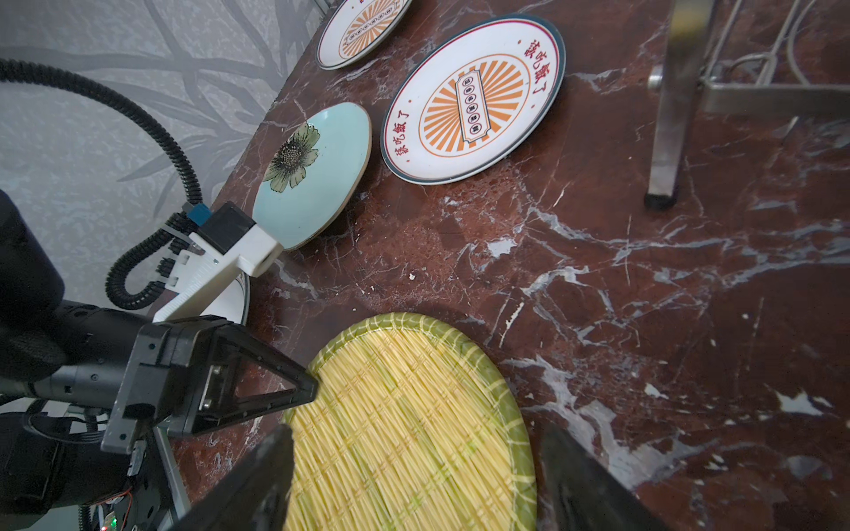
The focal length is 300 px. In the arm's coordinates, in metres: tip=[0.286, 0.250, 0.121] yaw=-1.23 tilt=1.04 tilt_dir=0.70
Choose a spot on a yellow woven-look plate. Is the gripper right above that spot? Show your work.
Yellow woven-look plate: pixel (414, 450)
Where the gripper would land: (501, 436)
Offset right in the image ≈ -0.057 m
Offset up in the image ≈ -0.008 m
Image right, in the arm's axes = (cos(yaw), sin(yaw)) = (cos(-1.23), sin(-1.23)) = (0.334, -0.942)
Image up, in the arm's axes = (-sin(yaw), cos(yaw)) = (0.942, 0.334)
Move = offset right · image right + offset up · image up = -0.057 · (0.334, -0.942) + (-0.008) · (0.942, 0.334) = (-0.027, 0.051) m
Target = tip + move = (0.286, 0.250) + (-0.027, 0.051) = (0.259, 0.301) m
Length of the move = √((-0.027)² + 0.051²) = 0.058 m
Lined up (within 0.02 m)? 0.058 ≥ 0.02, so no
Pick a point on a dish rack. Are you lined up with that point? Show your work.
Dish rack: pixel (692, 82)
Where the gripper would land: (501, 436)
Offset right in the image ≈ 0.110 m
Offset up in the image ≈ 0.116 m
Image right, in the arm's axes = (cos(yaw), sin(yaw)) = (cos(-1.23), sin(-1.23)) = (0.334, -0.942)
Image up, in the arm's axes = (-sin(yaw), cos(yaw)) = (0.942, 0.334)
Move = offset right · image right + offset up · image up = 0.110 · (0.334, -0.942) + 0.116 · (0.942, 0.334) = (0.146, -0.065) m
Target = tip + move = (0.286, 0.250) + (0.146, -0.065) = (0.432, 0.185) m
Length of the move = √(0.146² + (-0.065)²) = 0.160 m
Lined up (within 0.02 m)? 0.160 ≥ 0.02, so no
